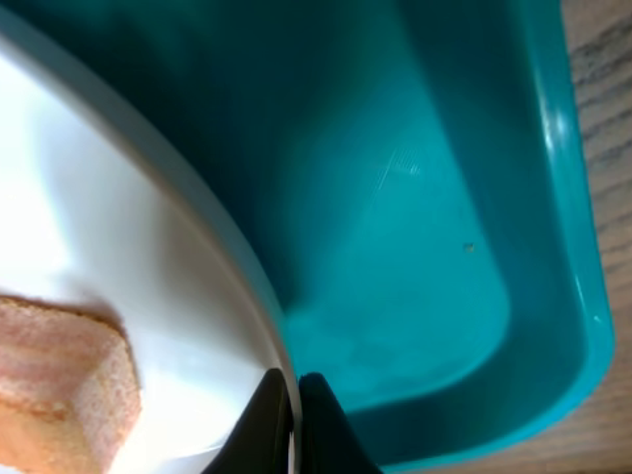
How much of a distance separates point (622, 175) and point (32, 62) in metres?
0.102

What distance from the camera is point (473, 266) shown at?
97 millimetres

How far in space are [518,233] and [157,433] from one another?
0.104 metres

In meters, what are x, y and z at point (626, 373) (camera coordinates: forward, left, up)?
(0.125, -0.088, -0.039)

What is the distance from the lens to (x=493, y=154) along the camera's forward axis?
7.3cm

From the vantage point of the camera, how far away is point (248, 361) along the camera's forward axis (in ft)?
0.310

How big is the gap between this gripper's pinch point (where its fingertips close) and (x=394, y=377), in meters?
0.043

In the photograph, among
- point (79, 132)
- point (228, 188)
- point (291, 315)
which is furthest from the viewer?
point (291, 315)

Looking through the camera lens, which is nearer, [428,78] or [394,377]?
[428,78]

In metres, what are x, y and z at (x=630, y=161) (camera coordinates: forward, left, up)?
(0.081, -0.058, 0.014)

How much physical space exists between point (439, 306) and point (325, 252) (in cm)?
3.3

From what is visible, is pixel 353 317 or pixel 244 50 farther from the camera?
pixel 353 317

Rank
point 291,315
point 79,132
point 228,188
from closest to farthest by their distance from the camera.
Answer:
point 79,132, point 228,188, point 291,315

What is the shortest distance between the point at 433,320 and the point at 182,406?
0.068 meters

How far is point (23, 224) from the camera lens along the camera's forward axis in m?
0.076

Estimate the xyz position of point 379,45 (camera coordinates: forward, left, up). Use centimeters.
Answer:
(6.8, -1.0, 3.0)

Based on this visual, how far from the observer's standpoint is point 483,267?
0.097 metres

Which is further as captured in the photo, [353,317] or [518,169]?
[353,317]

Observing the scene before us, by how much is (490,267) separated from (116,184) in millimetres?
79

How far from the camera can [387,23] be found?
0.215 ft

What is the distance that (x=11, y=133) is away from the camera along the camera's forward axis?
2.57 inches

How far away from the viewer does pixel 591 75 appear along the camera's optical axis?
0.071 m

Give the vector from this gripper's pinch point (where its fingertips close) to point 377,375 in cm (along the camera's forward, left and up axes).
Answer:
(3.2, -2.4, -0.7)

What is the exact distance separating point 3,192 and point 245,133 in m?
0.044

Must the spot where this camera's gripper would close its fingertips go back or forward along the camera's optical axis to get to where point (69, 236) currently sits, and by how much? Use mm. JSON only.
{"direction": "back", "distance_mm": 18}

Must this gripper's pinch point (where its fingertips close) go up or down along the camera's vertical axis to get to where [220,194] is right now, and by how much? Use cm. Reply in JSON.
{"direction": "up", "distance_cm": 4.3}

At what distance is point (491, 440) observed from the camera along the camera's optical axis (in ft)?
0.378
